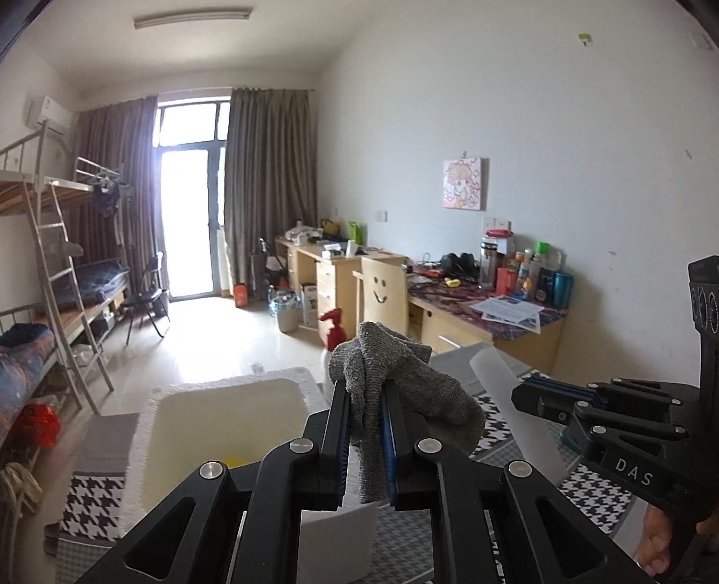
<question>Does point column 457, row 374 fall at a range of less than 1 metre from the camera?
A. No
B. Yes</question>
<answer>B</answer>
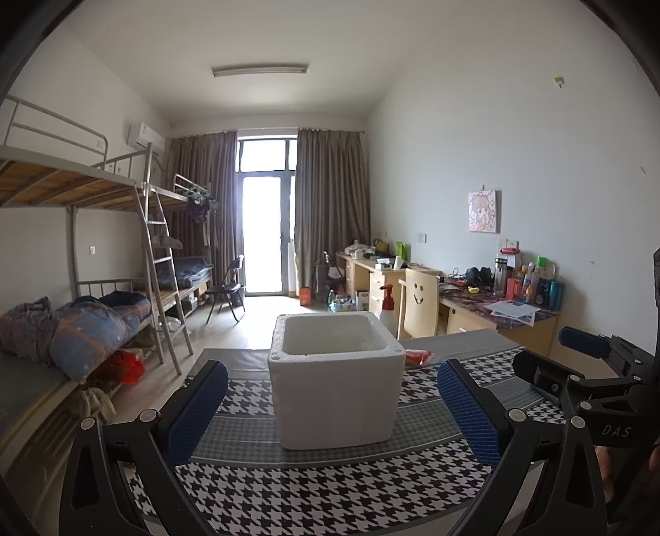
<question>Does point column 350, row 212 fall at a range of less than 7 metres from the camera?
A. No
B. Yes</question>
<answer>B</answer>
